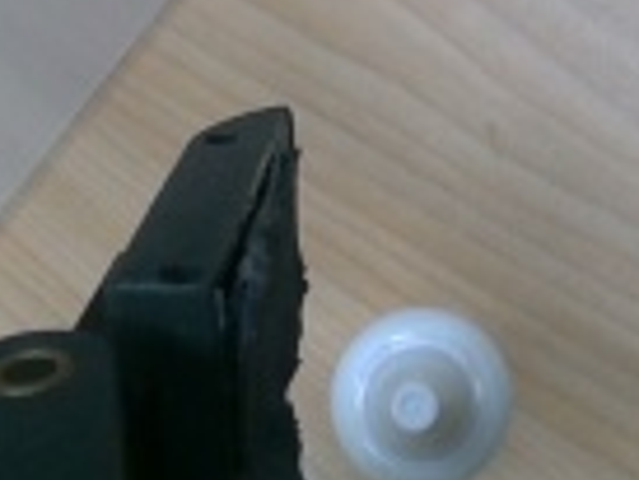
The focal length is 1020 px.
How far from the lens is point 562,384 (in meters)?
0.217

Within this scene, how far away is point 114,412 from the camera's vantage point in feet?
0.221

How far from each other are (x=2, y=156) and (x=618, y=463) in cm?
14.4

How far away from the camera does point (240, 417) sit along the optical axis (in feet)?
0.255

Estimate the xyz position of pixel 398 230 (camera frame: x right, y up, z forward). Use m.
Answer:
(0.018, 0.002, 0.225)

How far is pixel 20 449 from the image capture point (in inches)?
2.54

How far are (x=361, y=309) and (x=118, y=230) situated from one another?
0.057 metres

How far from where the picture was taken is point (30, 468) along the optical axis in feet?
0.206

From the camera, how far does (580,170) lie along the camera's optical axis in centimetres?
22.2

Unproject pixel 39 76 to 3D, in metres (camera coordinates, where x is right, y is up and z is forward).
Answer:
(-0.056, 0.034, 0.209)

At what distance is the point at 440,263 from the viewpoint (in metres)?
0.223

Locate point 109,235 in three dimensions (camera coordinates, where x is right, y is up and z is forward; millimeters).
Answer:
(-46, 2, 232)

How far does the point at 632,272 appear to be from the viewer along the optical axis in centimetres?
21.8

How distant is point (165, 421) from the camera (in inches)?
3.05
